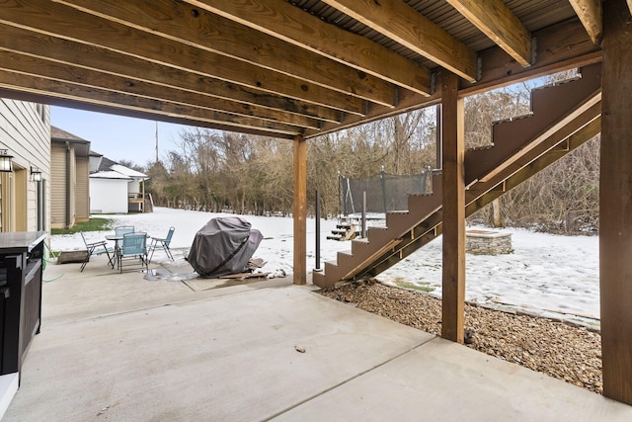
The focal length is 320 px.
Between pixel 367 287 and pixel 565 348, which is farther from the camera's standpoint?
pixel 367 287

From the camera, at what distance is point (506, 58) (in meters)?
2.50

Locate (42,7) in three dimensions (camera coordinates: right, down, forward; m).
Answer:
(-1.63, -1.22, 1.90)

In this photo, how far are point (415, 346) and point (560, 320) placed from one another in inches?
65.6

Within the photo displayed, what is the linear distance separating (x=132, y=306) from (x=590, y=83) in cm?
476

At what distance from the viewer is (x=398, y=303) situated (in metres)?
3.83

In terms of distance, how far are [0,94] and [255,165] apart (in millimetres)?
14573

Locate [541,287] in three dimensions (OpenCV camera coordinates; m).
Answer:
(3.09, 1.04, 4.36)

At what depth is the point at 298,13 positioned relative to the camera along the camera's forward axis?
2014 mm

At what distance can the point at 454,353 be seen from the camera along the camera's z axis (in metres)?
2.55

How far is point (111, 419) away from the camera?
70.6 inches

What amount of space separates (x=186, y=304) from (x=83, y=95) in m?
2.41

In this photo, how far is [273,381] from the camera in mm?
2166

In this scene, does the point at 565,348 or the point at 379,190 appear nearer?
the point at 565,348

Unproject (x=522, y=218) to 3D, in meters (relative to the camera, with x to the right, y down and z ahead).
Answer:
(6.67, 0.25, 10.26)

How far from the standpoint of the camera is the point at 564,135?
2.86 meters

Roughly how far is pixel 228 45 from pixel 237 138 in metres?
17.4

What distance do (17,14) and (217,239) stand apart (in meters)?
3.99

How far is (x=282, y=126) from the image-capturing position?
14.0 ft

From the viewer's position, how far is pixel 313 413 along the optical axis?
1836 millimetres

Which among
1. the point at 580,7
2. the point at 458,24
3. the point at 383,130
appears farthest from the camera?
the point at 383,130

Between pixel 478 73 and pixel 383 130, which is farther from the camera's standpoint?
pixel 383 130

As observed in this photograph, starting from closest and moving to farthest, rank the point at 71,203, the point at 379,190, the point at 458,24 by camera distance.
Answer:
1. the point at 458,24
2. the point at 379,190
3. the point at 71,203
